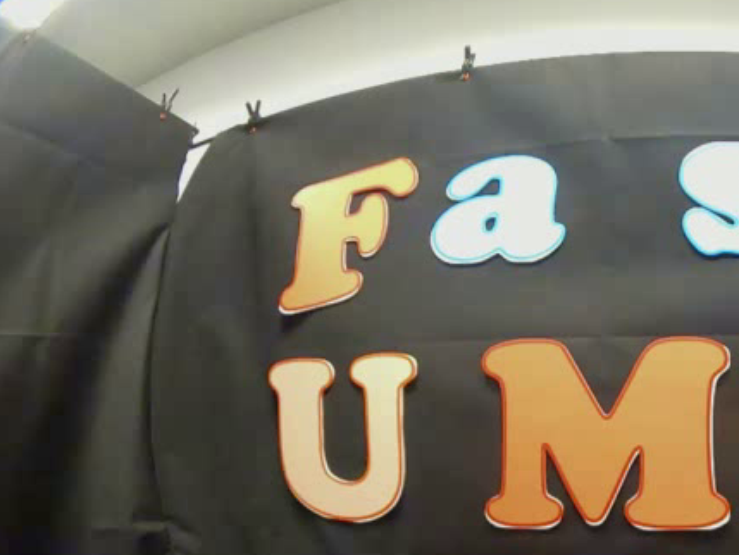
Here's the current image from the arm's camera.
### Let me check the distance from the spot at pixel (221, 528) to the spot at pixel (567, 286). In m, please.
0.862

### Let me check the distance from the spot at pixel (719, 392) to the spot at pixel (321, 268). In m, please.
0.729

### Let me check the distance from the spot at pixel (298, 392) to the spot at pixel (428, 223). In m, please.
0.403

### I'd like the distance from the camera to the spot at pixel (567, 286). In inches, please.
30.8

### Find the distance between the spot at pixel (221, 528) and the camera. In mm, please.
1020

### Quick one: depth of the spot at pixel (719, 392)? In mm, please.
613

